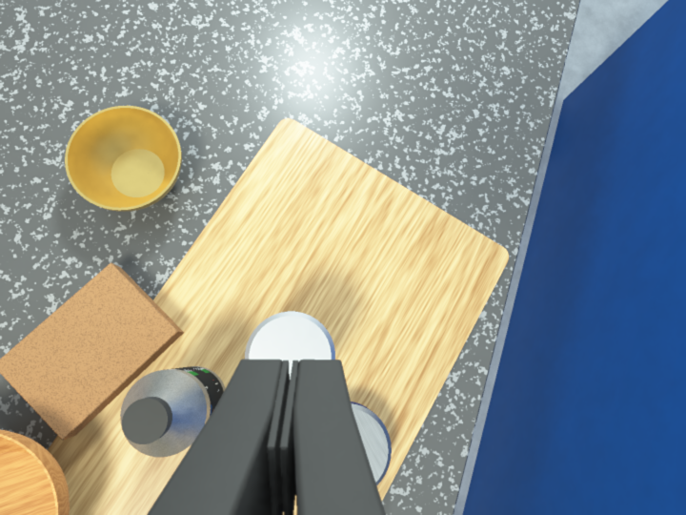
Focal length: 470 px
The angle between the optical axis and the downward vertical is 13°.
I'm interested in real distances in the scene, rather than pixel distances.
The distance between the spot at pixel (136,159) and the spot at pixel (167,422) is 31.1 cm.
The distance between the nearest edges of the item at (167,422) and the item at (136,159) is 16.0 cm.
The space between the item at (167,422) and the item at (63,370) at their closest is 2.3 cm.
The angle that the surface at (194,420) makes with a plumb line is 32°.
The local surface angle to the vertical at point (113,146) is 42°.
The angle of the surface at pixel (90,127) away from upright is 14°.
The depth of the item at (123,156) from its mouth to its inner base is 4.3 cm.
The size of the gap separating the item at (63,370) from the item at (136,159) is 5.1 cm.
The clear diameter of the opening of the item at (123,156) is 10.6 cm.
